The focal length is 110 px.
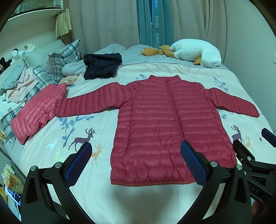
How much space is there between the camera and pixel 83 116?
17.67 inches

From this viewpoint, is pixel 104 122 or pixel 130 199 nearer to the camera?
pixel 130 199

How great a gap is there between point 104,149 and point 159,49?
3.501 feet

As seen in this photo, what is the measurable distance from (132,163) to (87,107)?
1.142 feet

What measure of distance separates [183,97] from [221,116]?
209 mm

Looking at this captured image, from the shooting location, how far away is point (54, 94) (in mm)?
513

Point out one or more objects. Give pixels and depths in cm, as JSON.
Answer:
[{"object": "white plush goose", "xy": [195, 55], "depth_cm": 70.2}, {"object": "red quilted puffer jacket", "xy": [165, 124], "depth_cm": 34.1}, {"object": "bed", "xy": [96, 198], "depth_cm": 19.7}, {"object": "curtains", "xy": [110, 22], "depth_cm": 103.1}, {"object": "dark navy garment", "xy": [102, 66], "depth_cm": 68.6}]

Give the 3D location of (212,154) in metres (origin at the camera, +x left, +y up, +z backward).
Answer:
(-0.217, -0.122, -0.228)

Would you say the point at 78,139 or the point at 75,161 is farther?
the point at 78,139

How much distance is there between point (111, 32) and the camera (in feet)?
3.753

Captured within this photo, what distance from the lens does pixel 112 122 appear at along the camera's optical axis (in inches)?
16.07

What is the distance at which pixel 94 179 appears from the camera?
241mm

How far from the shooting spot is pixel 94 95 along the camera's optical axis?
507 millimetres

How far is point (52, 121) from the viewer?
0.431 meters

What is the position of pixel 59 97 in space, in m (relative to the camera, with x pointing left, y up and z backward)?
(0.459, 0.089, -0.508)

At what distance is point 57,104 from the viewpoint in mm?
467

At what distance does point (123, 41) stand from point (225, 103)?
1.410 m

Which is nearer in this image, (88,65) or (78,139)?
(78,139)
